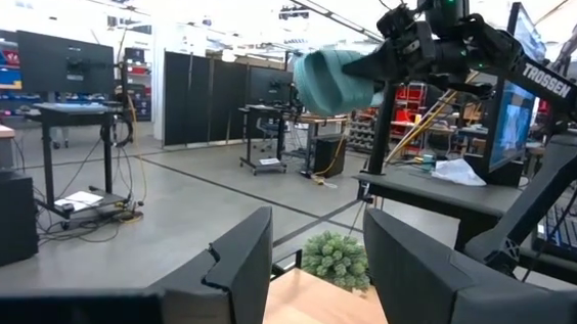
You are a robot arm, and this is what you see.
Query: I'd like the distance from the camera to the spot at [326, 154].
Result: 481.4 centimeters.
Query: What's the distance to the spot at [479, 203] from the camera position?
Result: 87.5 centimeters.
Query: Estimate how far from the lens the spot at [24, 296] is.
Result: 3.5 centimeters.
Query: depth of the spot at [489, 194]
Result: 96.9 centimeters.
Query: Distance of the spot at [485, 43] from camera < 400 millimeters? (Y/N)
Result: N.
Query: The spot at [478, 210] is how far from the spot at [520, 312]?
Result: 95.0 centimeters.
